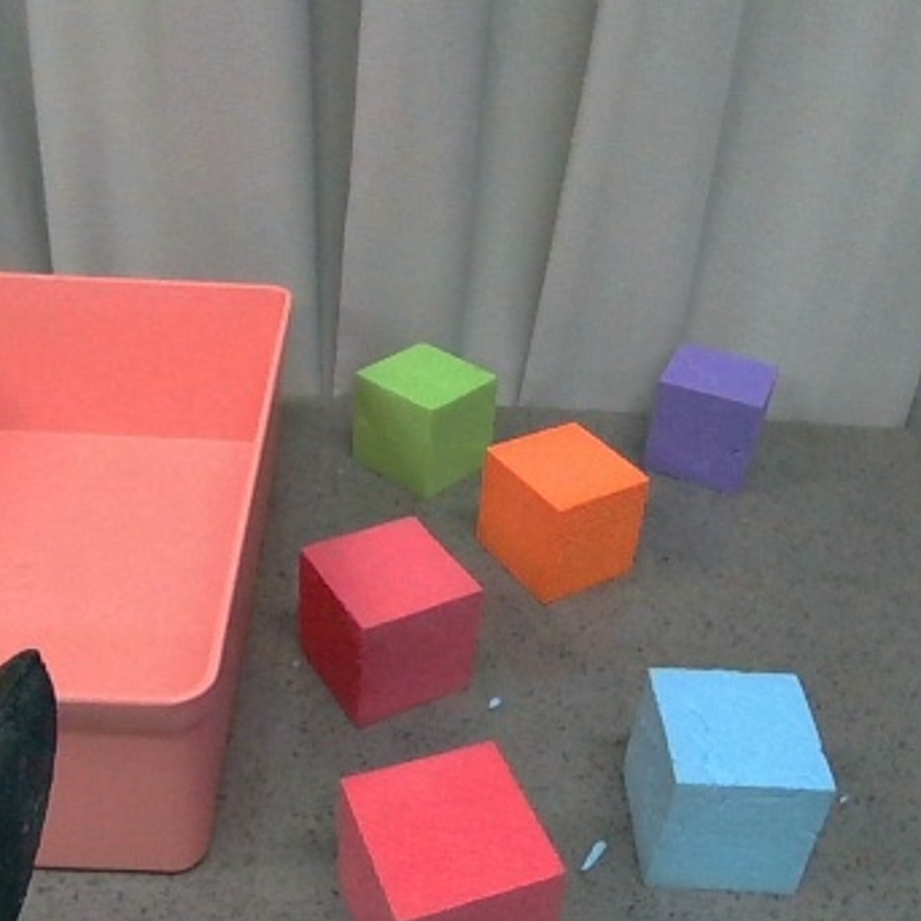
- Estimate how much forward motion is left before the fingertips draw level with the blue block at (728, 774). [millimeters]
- approx. 206 mm
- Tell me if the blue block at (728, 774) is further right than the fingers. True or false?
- true
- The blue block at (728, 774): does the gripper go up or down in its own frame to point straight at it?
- down
